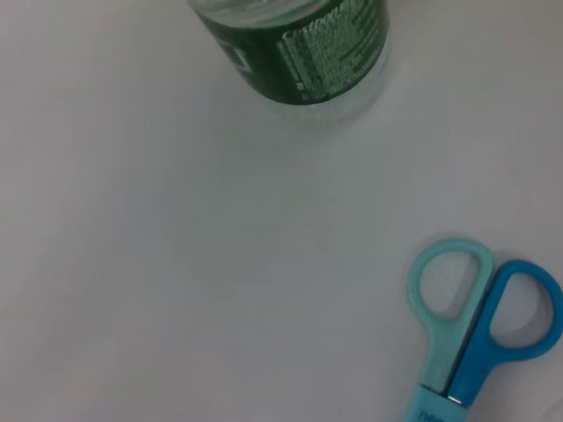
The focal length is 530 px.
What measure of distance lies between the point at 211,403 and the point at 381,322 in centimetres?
7.3

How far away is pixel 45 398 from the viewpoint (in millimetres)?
224

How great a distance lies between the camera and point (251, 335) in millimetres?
208

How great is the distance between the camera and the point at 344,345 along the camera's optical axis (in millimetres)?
199

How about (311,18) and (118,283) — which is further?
(118,283)

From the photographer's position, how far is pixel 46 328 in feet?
0.756

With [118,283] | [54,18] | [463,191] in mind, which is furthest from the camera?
[54,18]

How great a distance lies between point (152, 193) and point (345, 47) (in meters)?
0.111

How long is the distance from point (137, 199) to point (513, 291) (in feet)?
0.506

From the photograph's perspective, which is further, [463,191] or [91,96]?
[91,96]

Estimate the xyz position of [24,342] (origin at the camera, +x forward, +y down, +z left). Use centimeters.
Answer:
(23.2, 5.6, 11.3)

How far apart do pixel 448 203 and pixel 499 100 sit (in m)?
0.044

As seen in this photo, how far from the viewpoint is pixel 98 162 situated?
0.789ft

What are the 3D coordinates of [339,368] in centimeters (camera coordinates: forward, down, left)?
(19.8, 5.8, -1.9)

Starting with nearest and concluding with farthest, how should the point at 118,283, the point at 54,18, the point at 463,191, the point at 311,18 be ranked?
the point at 311,18 < the point at 463,191 < the point at 118,283 < the point at 54,18

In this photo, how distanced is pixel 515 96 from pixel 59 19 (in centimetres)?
21.1

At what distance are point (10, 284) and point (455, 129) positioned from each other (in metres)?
0.200

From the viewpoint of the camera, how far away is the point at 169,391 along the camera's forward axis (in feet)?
0.695

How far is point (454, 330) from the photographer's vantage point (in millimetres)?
187

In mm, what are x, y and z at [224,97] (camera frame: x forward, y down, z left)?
(232, -50, 27)

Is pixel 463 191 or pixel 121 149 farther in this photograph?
pixel 121 149

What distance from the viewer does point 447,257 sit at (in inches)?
7.72

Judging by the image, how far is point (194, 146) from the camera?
23.1cm
